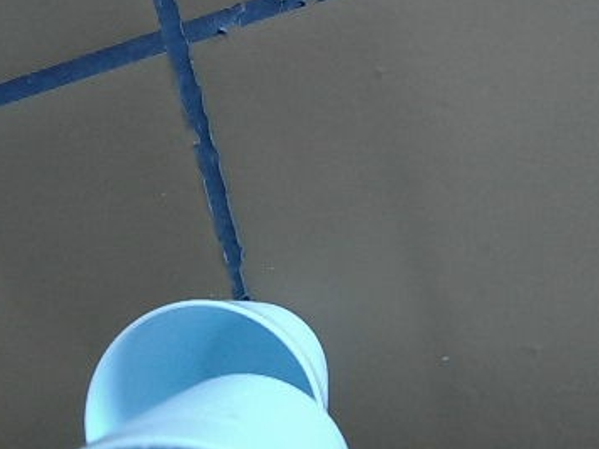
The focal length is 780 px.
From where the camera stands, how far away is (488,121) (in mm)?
311

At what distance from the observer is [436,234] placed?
0.315 m

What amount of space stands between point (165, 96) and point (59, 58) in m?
0.052

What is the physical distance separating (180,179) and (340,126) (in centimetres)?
7.2

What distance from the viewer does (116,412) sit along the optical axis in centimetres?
27.3

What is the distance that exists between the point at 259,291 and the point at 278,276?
0.010 meters

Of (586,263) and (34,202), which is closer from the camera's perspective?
(586,263)

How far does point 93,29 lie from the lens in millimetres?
337

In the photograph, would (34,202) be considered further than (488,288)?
Yes

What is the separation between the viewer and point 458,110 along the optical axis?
0.312 meters

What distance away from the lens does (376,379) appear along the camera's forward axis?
321 millimetres

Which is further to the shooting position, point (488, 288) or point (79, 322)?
point (79, 322)

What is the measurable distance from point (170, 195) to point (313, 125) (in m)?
0.069

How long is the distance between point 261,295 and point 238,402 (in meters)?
0.129

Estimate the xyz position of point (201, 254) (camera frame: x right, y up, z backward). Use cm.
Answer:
(-4.2, -1.3, -33.2)

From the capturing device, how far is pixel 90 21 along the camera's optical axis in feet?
1.107

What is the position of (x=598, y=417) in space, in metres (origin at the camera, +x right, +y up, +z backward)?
(0.116, -0.075, -0.307)

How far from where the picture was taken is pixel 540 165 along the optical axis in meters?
0.308

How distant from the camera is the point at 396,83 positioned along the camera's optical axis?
0.316 metres

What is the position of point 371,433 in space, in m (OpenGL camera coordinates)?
(0.029, -0.085, -0.322)

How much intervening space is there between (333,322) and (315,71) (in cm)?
10.4
